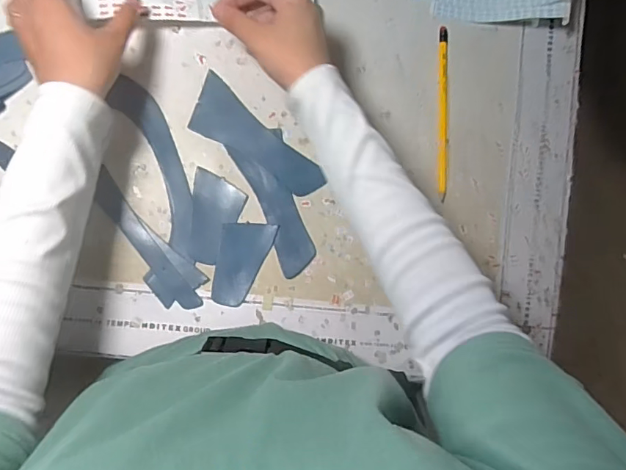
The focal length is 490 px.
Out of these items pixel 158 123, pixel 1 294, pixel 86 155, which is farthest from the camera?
pixel 158 123

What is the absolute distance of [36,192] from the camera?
1.079 feet

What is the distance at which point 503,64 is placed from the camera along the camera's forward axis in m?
0.51

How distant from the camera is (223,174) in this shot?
46.4cm

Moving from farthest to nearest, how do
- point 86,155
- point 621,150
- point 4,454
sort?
point 621,150
point 86,155
point 4,454

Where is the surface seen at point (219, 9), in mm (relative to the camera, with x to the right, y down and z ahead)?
(-77, -186, 398)

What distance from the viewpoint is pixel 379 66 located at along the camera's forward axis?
0.49 m

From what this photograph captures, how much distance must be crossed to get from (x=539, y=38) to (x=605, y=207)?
1343 millimetres

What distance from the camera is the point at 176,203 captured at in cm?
45.4

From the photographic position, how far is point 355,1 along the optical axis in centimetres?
49.1

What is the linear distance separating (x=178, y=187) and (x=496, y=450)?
0.34 meters

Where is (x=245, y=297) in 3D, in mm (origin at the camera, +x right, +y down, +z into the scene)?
(-64, 59, 461)

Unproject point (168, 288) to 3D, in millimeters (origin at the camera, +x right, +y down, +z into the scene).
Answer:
(-135, 50, 451)

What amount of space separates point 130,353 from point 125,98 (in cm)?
23.3

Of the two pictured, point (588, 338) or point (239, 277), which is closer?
point (239, 277)

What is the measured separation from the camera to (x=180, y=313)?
451mm

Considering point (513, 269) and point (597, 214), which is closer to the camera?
point (513, 269)

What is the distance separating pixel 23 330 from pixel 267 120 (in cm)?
27.7

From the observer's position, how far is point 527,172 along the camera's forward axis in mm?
513

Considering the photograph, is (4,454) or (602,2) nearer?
(4,454)

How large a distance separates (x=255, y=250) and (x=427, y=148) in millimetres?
204

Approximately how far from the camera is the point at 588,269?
1.63 metres

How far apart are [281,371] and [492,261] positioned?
0.968 feet
